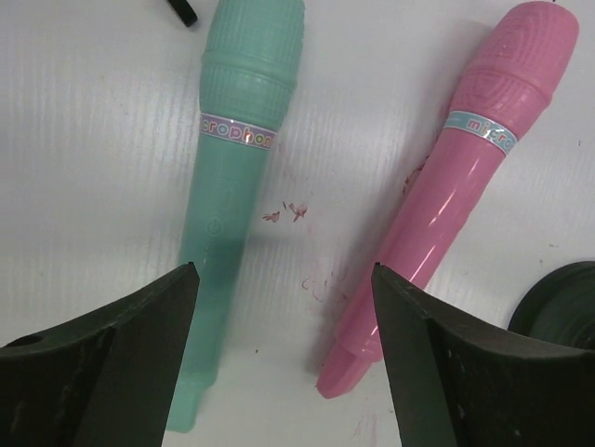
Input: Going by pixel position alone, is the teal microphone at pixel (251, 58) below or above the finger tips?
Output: above
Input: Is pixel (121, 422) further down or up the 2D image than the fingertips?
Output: down
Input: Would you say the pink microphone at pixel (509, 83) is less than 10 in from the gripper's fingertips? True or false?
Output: true
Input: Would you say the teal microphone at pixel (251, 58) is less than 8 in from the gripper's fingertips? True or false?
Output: true
